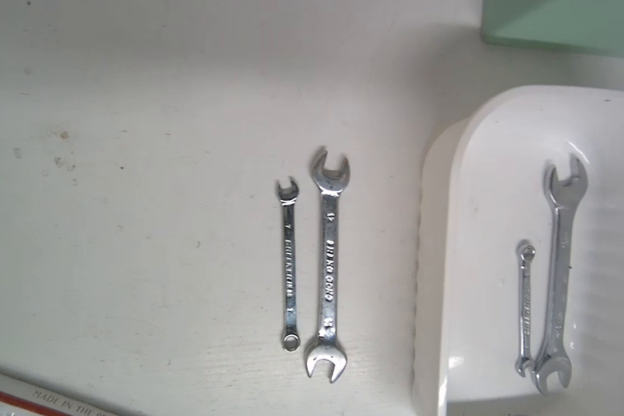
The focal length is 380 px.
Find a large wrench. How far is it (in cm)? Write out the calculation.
Pixel: (323, 349)
Endpoints: (325, 360), (329, 173)
Apparent size = sqrt((329 - 325)**2 + (360 - 173)**2) = 187 px
True size ~ 12.4 cm
Depth = focal length * true size / apparent size = 380 * 12.4 / 187 = 25.2 cm
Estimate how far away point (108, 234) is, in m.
0.240
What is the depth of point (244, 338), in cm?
26.3
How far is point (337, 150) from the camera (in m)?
0.261
